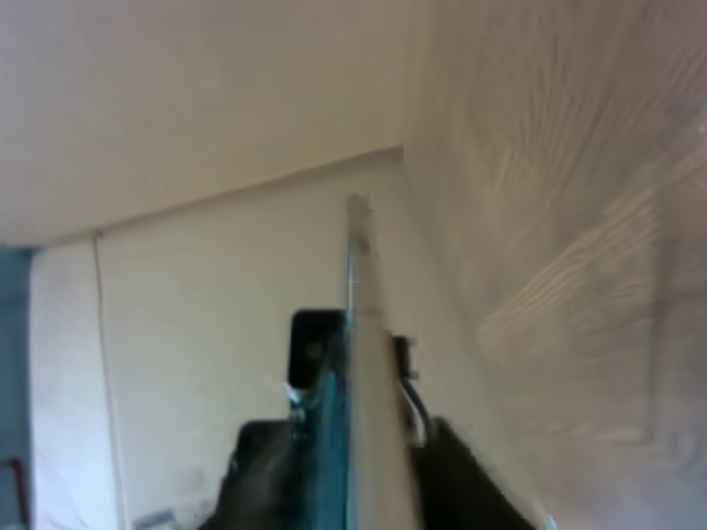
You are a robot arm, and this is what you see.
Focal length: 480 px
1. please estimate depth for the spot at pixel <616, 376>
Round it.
40 centimetres.
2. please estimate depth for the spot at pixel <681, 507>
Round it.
36 centimetres.
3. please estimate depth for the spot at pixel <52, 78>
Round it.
57 centimetres.
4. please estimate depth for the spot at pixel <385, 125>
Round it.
84 centimetres.
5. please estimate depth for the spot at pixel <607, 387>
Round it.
42 centimetres.
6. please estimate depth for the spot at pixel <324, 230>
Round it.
95 centimetres.
